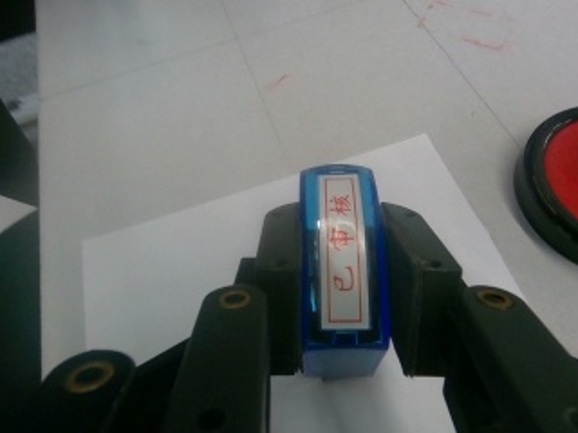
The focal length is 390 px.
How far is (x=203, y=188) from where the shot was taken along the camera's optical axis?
168 millimetres

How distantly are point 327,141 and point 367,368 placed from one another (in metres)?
0.102

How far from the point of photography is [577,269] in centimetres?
13.2

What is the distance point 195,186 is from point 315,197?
90 mm

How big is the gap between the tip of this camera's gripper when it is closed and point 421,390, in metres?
0.057

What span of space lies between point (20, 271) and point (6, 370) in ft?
0.161

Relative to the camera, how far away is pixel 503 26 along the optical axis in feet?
0.629

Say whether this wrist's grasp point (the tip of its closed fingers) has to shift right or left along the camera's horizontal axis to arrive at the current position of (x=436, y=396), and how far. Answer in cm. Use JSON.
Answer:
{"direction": "right", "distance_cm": 3.2}

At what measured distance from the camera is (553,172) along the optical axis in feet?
0.450

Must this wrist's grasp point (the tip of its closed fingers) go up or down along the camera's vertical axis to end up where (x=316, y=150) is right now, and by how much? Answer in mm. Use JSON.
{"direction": "up", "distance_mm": 35}

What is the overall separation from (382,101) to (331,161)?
0.040 m

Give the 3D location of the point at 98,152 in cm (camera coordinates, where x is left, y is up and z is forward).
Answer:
(8.8, 3.0, 18.4)

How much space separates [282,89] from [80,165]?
100 mm

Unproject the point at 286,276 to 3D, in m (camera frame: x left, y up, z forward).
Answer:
(0.000, -0.011, 0.075)

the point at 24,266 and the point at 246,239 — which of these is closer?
the point at 246,239

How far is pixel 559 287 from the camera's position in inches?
5.12

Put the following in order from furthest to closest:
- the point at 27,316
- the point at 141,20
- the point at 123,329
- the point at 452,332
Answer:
the point at 141,20, the point at 27,316, the point at 123,329, the point at 452,332

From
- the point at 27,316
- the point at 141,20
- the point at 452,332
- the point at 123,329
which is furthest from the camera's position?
the point at 141,20

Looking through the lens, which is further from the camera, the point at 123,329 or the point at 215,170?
the point at 215,170

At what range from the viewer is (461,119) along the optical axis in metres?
0.168

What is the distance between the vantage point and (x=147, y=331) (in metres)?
0.141

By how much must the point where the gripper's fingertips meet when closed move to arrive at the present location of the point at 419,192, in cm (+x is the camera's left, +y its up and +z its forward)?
(-3.9, 1.6, 4.2)

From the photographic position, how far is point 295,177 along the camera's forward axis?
0.164m

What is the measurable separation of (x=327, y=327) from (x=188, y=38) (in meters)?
0.189

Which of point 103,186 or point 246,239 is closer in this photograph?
point 246,239

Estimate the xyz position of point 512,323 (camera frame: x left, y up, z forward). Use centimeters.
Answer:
(-3.7, -1.8, 6.3)

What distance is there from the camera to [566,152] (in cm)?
14.0
